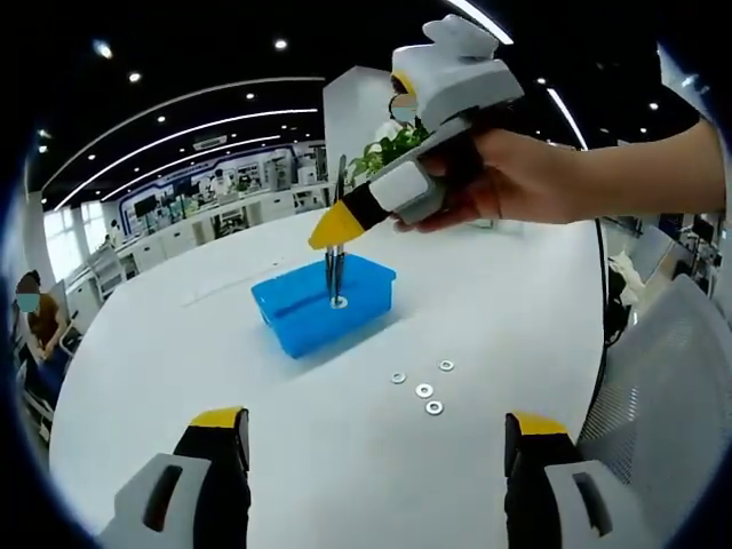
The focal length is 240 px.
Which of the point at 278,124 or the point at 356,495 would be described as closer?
the point at 356,495

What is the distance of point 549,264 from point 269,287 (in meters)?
0.556

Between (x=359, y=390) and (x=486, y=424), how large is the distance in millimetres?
124

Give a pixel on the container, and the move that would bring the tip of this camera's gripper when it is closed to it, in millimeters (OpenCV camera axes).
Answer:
(300, 320), offset (-86, -31, 126)

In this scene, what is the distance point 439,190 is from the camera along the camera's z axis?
13.5 centimetres

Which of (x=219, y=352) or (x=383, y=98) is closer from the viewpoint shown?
(x=219, y=352)

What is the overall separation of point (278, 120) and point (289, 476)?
17.188 feet

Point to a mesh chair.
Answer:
(662, 390)

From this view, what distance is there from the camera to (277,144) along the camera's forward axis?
12.995 ft

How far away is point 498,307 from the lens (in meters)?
0.323

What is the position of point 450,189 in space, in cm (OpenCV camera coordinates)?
(4.7, -7.0, 14.5)

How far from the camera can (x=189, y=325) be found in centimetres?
31.8

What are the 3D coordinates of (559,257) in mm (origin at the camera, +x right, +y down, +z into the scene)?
(453, -93, 480)

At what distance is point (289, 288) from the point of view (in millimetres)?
335

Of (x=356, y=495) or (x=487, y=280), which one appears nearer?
(x=356, y=495)

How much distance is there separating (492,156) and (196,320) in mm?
456

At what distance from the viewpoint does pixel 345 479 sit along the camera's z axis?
142mm

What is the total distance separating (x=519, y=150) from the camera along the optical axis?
10.1cm

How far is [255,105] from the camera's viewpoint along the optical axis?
9.120 feet
